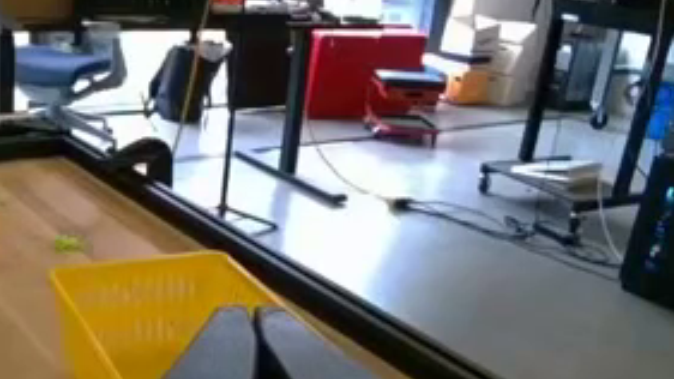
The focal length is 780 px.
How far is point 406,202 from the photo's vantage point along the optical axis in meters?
3.638

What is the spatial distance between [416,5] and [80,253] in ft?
16.707

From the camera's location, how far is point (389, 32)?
4.939 m

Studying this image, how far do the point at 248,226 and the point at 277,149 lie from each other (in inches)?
40.09

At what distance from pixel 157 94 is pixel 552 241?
5.817 ft

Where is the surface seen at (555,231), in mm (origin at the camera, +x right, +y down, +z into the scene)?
(909, 183, 3562)

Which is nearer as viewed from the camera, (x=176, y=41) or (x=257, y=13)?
(x=257, y=13)

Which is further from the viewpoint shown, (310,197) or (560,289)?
(310,197)

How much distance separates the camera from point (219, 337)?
0.093 m

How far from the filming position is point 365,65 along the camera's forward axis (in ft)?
16.033

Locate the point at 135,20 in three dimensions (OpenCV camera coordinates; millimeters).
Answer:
(-674, -568, 2536)

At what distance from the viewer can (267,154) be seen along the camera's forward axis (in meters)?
4.002

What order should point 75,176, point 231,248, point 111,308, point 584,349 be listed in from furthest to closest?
point 584,349
point 75,176
point 231,248
point 111,308

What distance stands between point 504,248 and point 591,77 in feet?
7.745

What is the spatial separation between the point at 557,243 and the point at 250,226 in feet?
4.274

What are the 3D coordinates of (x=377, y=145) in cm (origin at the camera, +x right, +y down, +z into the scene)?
(20.9, -25.0, 453.3)

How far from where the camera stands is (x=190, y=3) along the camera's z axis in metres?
2.598

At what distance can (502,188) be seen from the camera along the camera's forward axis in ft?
13.256

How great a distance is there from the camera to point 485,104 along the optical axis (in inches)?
229.15

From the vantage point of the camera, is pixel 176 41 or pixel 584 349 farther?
pixel 176 41

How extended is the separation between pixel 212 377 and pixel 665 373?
269.1cm

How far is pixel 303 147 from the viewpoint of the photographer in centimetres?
425.8

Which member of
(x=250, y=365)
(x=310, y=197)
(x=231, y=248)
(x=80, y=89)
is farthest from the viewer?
(x=310, y=197)
